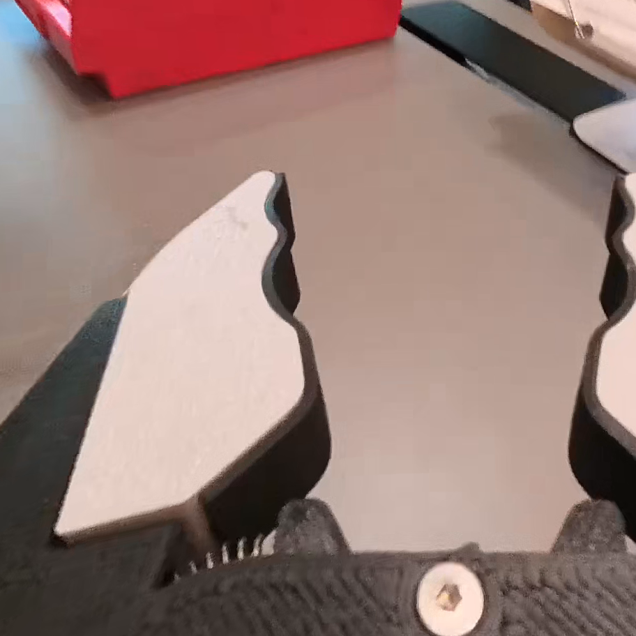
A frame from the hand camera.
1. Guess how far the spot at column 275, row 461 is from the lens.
76 millimeters
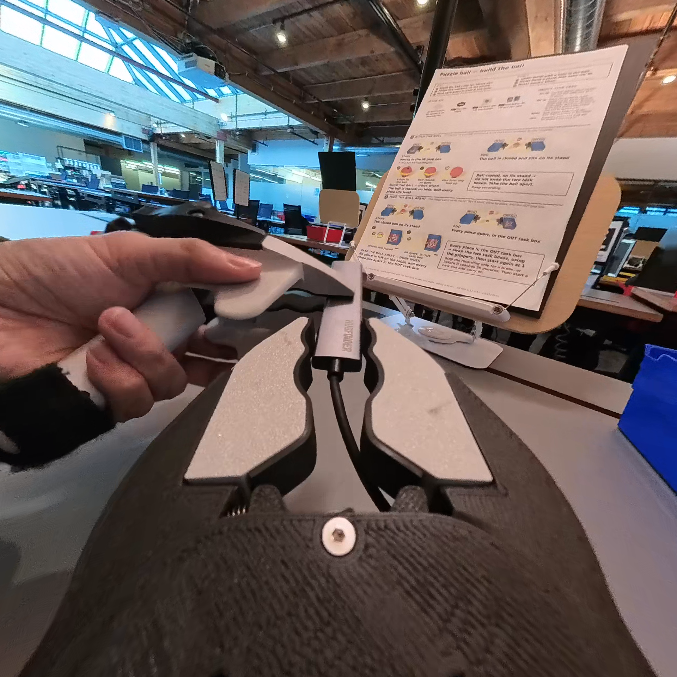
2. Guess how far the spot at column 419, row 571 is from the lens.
46 millimeters
